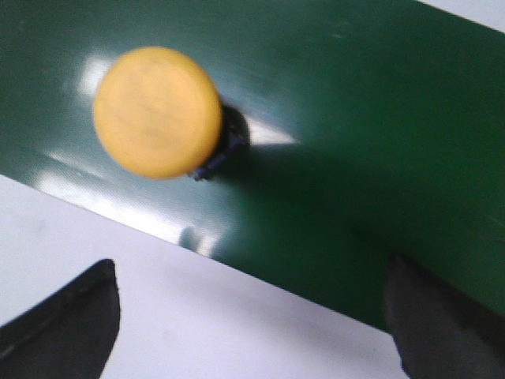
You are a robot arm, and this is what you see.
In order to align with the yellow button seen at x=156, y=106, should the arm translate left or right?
Left

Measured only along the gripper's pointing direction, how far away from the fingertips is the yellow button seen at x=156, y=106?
~13mm

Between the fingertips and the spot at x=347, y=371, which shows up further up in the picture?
The fingertips

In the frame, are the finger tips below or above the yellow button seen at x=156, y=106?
Below

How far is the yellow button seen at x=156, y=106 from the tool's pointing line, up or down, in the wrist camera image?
51mm up

